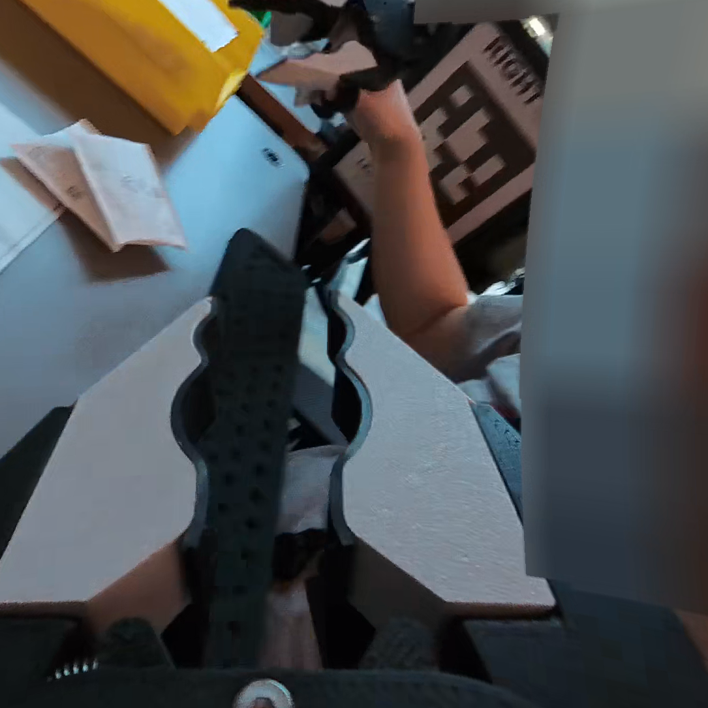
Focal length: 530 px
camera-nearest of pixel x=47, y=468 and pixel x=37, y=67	pixel x=47, y=468
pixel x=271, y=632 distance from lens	34 cm
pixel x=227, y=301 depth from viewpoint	45 cm
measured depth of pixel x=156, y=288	42 cm
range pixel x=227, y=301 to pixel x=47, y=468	38 cm
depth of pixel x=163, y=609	7 cm
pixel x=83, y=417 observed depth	9 cm
